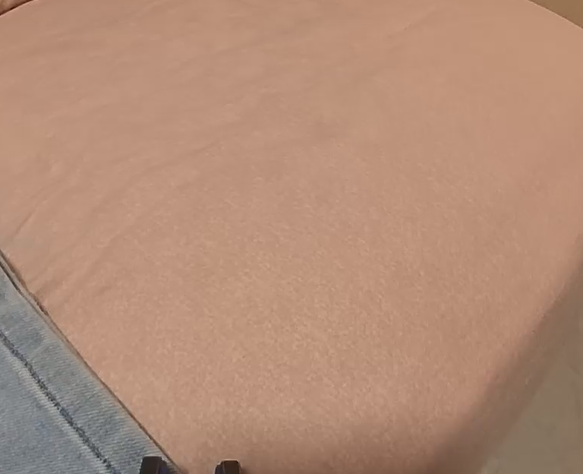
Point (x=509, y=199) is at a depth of 170 millimeters.
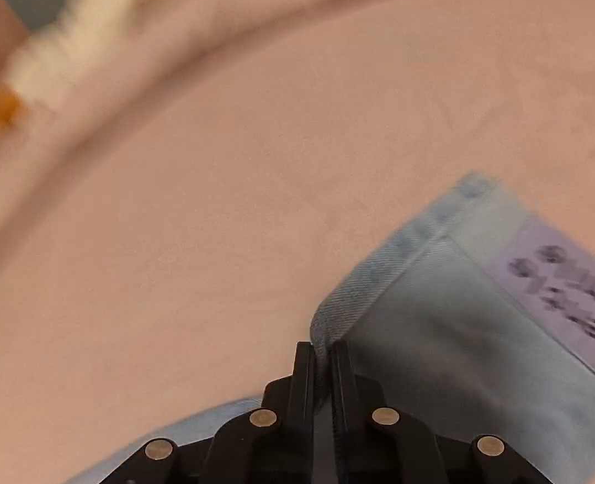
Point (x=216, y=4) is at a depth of 351 millimeters.
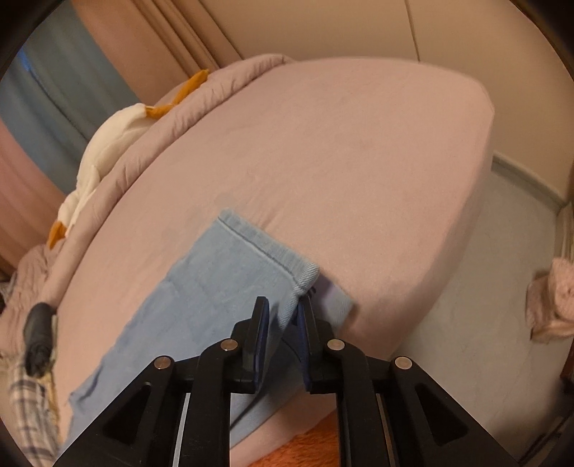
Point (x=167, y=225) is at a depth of 278 millimeters.
